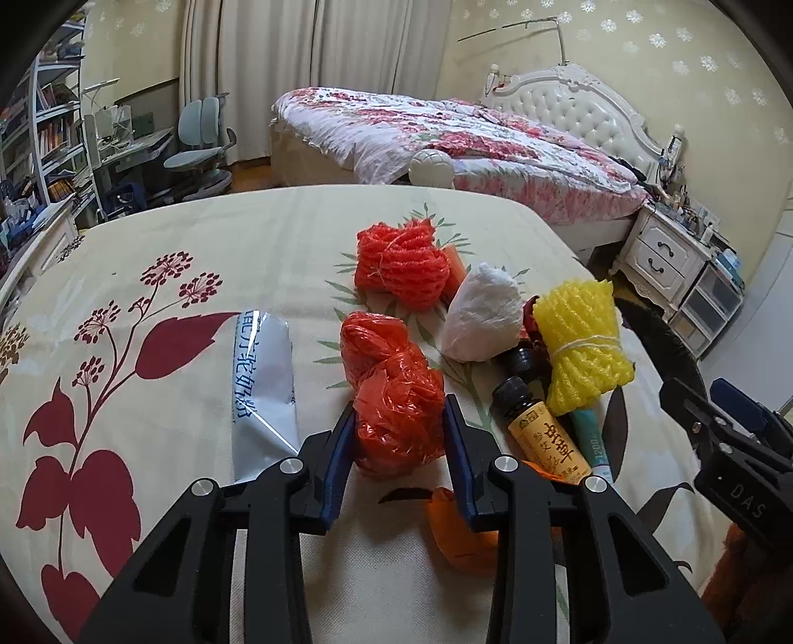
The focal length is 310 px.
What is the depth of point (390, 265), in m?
0.181
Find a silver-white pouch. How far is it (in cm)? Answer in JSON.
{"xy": [262, 377], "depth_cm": 13.3}
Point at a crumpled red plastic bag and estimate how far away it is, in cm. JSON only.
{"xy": [391, 382], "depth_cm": 10.6}
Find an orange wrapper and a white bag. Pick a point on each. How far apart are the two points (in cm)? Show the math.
Orange wrapper: pixel (456, 535), depth ≈ 9.2 cm
White bag: pixel (483, 317), depth ≈ 15.1 cm
Difference across the image ≈ 8.5 cm
Depth difference = 15.1 - 9.2 = 5.9 cm
Total distance = √(difference across the image² + depth difference²) = √(8.5² + 5.9²) = 10.3 cm
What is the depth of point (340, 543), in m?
0.105
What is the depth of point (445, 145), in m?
0.599
